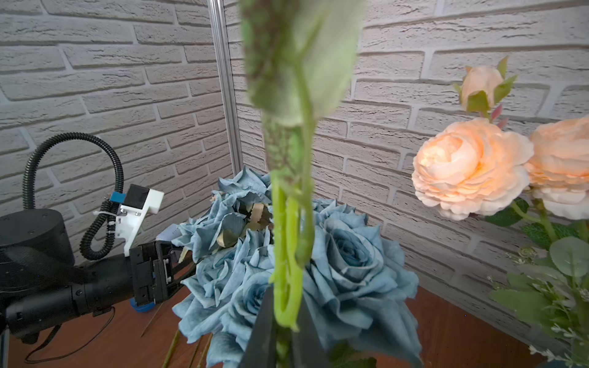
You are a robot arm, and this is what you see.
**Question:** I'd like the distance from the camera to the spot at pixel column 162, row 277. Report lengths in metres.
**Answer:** Roughly 0.246 m from the viewpoint.

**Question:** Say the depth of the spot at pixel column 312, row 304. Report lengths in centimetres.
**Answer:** 9.9 cm, roughly.

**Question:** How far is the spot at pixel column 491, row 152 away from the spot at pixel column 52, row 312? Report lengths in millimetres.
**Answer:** ~430 mm

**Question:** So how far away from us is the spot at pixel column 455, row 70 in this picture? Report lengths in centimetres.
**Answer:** Roughly 36.2 cm.

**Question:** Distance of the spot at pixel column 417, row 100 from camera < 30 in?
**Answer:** yes

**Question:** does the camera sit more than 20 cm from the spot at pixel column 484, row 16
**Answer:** yes

